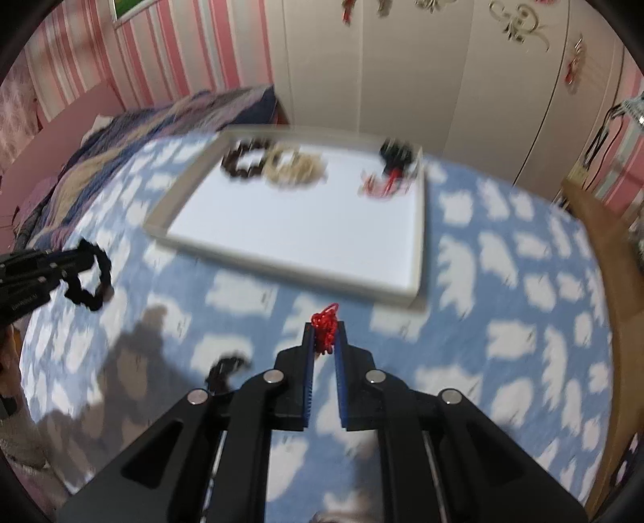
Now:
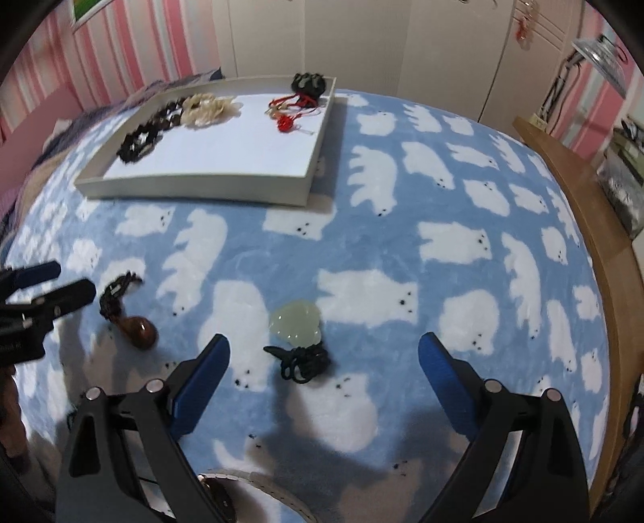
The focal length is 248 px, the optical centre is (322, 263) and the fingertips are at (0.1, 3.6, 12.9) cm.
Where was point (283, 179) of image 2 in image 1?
[396, 289]
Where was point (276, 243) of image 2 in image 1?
[384, 341]
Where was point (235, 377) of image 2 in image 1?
[347, 449]
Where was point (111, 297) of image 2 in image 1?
[219, 378]
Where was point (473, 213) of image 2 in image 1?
[528, 311]
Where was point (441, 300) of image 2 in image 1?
[496, 388]
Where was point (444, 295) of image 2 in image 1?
[499, 384]
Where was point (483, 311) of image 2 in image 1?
[522, 395]
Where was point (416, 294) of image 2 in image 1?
[480, 384]
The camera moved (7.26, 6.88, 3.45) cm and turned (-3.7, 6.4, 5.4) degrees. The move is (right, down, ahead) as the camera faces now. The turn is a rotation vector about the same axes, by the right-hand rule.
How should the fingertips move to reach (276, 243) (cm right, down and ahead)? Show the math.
Same point in image 1: (384, 341)
Lens distortion: small
With the camera's turn undone = (384, 341) rotated by (3.7, -6.4, -5.4) degrees = (360, 318)
Shift in x = 360 − 276 = 84 px
Pixels from centre = 360 − 322 = 38 px
Depth = (focal length × move right − pixels from centre × move ahead) ÷ shift = (248 × 7.26 − 38 × 3.45) ÷ 84 = (1800.48 − 131.1) ÷ 84 = 1669.38 ÷ 84 = 19.9 cm
Right of the camera = (x − centre x) × depth ÷ focal length = (276 − 322) × 19.9 ÷ 248 = -3.7 cm
Down from the camera = (y − centre y) × depth ÷ focal length = (243 − 263) × 19.9 ÷ 248 = -1.6 cm
Offset = (right, down, depth) − fingertips = (-3.7, -1.6, 19.9) − (0.1, 3.6, 12.9) = (-3.8, -5.2, 7.0) cm
Between the fingers? no
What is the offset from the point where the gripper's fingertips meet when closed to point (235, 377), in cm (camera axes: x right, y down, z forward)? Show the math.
Same point in image 1: (347, 449)
Lens distortion: too large to triangulate
Depth ≈ 14.1 cm
Right of the camera ≈ -5.7 cm
Down from the camera ≈ 7.3 cm
Offset = (right, down, depth) − fingertips = (-5.7, 7.3, 14.1) − (0.1, 3.6, 12.9) = (-5.8, 3.7, 1.2) cm
Between the fingers? no
